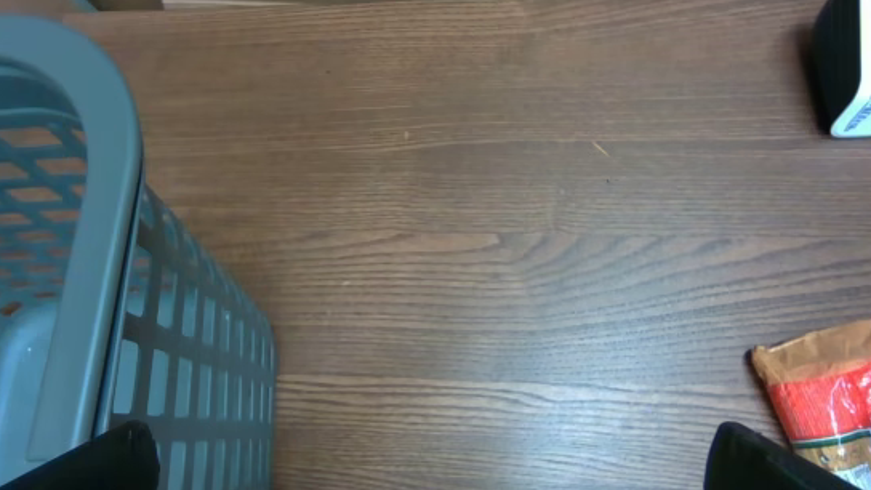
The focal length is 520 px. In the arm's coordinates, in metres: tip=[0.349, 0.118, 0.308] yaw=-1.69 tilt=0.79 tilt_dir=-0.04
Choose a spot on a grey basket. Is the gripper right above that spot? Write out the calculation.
Grey basket: pixel (88, 329)
Spot straight below the gripper: (456, 449)
Error right in the image ≈ -0.100 m
Error up in the image ≈ 0.032 m
Image right, in the arm's axes = (cos(yaw), sin(yaw)) = (cos(-1.69), sin(-1.69)) = (-0.119, -0.993)
Image up, in the arm's axes = (-sin(yaw), cos(yaw)) = (0.993, -0.119)
Move = error right × image right + error up × image up = -0.100 × (-0.119, -0.993) + 0.032 × (0.993, -0.119) = (0.044, 0.095) m
Target = tip + move = (0.349, 0.118) + (0.044, 0.095) = (0.393, 0.213) m
Distance to move = √(0.044² + 0.095²) = 0.105 m
Lined up (within 0.02 m)? 0.105 ≥ 0.02, so no
